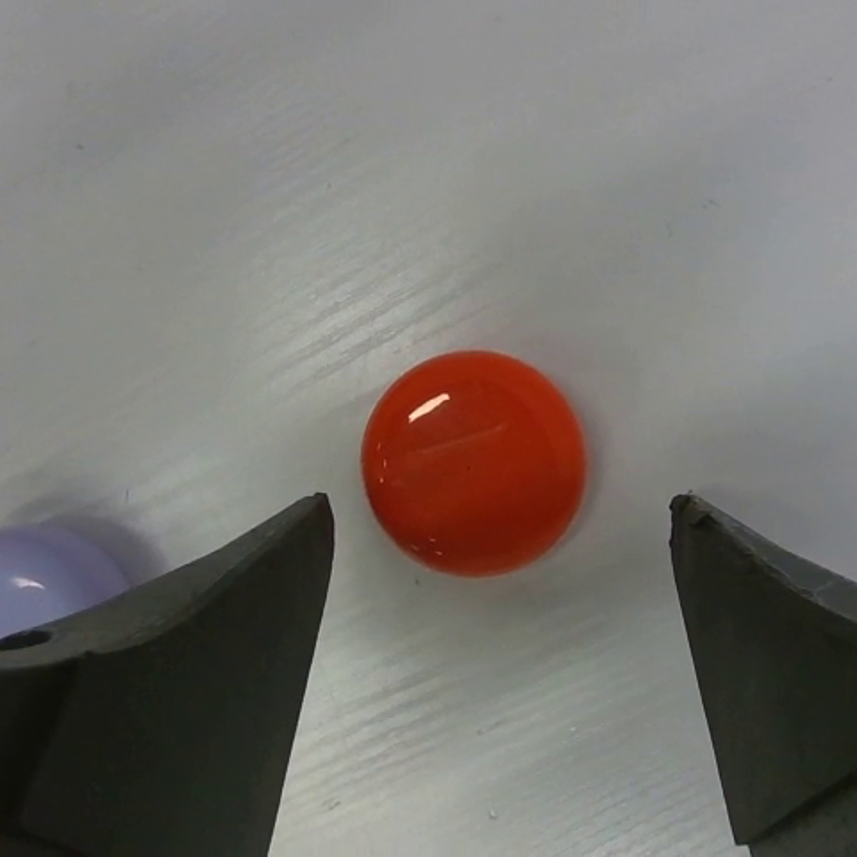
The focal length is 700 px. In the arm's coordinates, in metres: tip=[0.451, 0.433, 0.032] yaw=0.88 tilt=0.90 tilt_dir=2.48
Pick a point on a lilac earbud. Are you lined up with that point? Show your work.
Lilac earbud: pixel (15, 579)
Going straight down, the gripper lands at: (500, 509)
Error right in the picture ~ -0.107 m
Error up in the picture ~ -0.016 m
Picture right, in the arm's axes = (cos(yaw), sin(yaw)) = (cos(0.88), sin(0.88)) = (0.637, 0.771)
Picture up, in the arm's axes = (-sin(yaw), cos(yaw)) = (-0.771, 0.637)
Move = error right * picture right + error up * picture up = -0.107 * (0.637, 0.771) + (-0.016) * (-0.771, 0.637) = (-0.056, -0.093) m
New position = tip + move = (0.451, 0.433) + (-0.056, -0.093) = (0.395, 0.340) m
Distance to move = sqrt((-0.056)**2 + (-0.093)**2) = 0.109 m
Lined up (within 0.02 m)? 0.109 >= 0.02, so no
